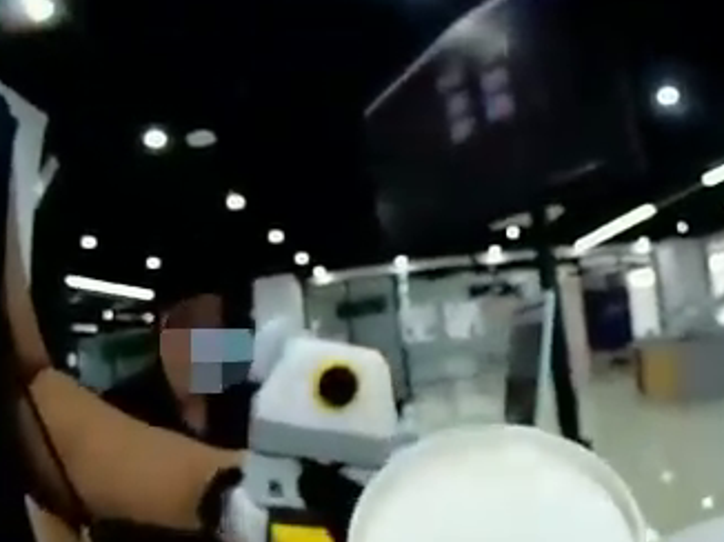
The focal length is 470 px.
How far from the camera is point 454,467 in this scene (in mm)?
90

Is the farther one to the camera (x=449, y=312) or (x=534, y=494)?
(x=449, y=312)

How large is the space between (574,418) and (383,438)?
0.58 m

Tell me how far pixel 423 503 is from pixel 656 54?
3.40 meters

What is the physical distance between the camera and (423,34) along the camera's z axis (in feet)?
8.02

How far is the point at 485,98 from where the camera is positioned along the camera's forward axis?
2.205ft

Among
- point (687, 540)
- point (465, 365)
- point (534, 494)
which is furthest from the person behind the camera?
point (465, 365)

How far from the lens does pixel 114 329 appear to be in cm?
571.6

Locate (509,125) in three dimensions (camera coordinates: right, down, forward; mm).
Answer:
(197, -214, 630)

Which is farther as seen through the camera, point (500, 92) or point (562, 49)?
point (500, 92)

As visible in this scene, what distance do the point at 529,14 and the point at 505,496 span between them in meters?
0.68

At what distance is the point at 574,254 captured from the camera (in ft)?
19.08

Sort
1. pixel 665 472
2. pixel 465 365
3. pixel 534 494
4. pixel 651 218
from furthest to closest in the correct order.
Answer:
1. pixel 465 365
2. pixel 651 218
3. pixel 665 472
4. pixel 534 494

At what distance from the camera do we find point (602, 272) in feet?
17.92

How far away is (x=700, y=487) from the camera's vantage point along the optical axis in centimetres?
220.7

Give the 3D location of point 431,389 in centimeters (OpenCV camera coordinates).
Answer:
(96.0, 165.4, 636.2)

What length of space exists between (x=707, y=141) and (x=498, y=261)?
11.255ft

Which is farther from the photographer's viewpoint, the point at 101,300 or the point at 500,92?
the point at 101,300

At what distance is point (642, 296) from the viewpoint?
5.08 metres

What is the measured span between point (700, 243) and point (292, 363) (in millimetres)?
6174

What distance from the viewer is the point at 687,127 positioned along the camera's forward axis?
130.40 inches

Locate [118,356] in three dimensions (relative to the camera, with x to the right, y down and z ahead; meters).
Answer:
(-3.323, 0.931, 5.649)

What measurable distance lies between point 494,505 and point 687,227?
628.2cm
